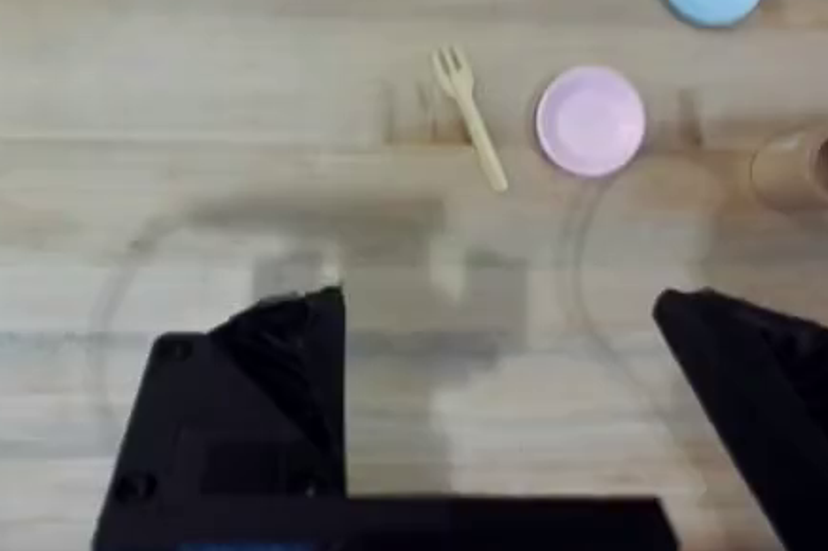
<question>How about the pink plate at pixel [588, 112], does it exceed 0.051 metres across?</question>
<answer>yes</answer>
